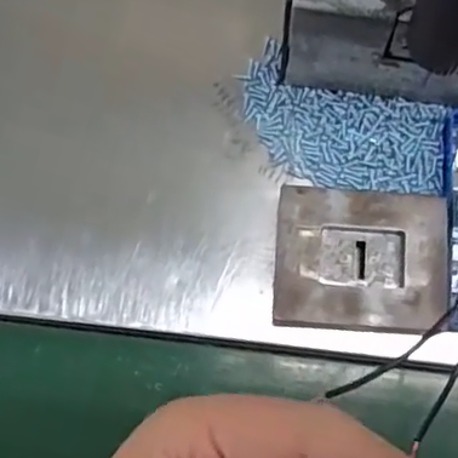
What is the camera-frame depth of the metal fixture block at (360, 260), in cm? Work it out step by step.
Opposite edges: (274, 260), (447, 260)
Physical size parallel to the image plane ≈ 8.3 cm
Apparent size = 447 - 274 = 173 px
Focal length ≈ 690 px
Distance = focal length * physical size / apparent size = 690 * 8.3 / 173 = 33.1 cm
